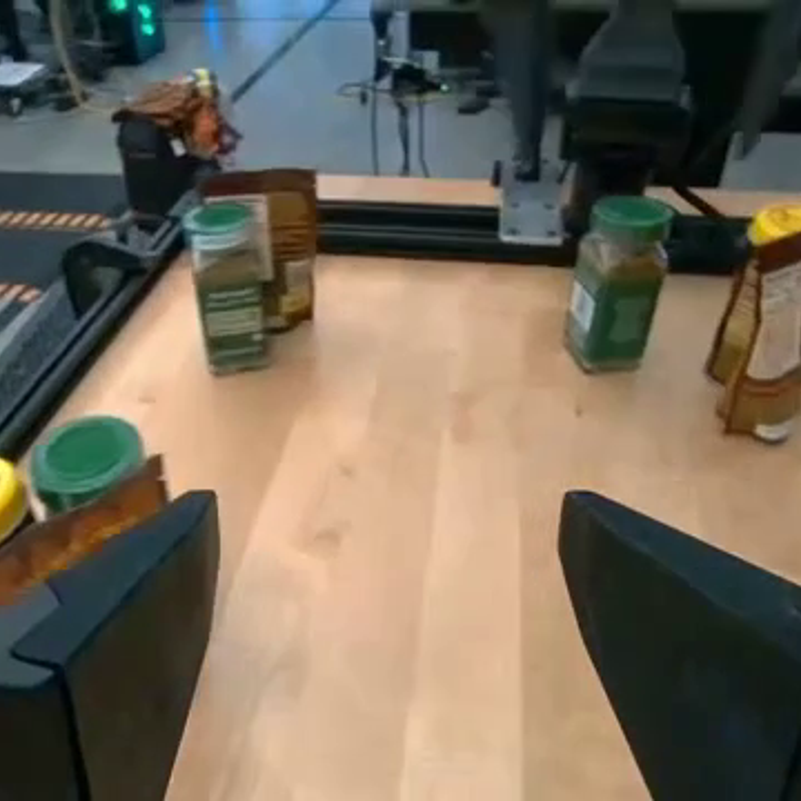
**do i go right to grab the packet @ <294, 223>? Yes or no?**
No

**Would the packet @ <294, 223> remain out ahead of the end effector after it moves 260 millimetres forward? Yes or no?**
Yes

**Vertically, in the tool's frame, how far is it from the tool tip's line to the packet @ <294, 223>? No need to be exact.**
6 millimetres up

